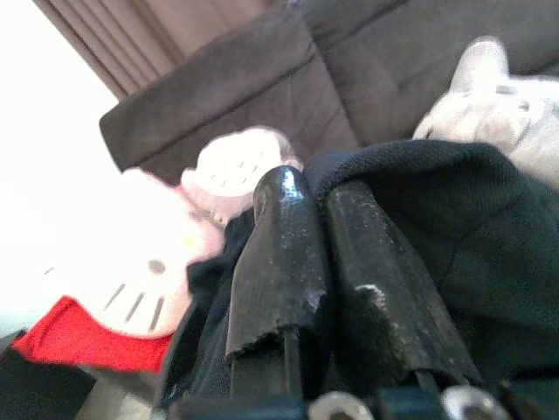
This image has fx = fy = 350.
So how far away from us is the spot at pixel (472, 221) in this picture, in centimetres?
8.9 centimetres

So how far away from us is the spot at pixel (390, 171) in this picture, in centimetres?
7.9 centimetres

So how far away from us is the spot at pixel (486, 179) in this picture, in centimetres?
8.4 centimetres

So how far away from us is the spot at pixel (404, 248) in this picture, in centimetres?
6.1 centimetres

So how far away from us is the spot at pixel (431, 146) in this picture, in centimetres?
8.0 centimetres

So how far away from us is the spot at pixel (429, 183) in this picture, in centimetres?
8.5 centimetres

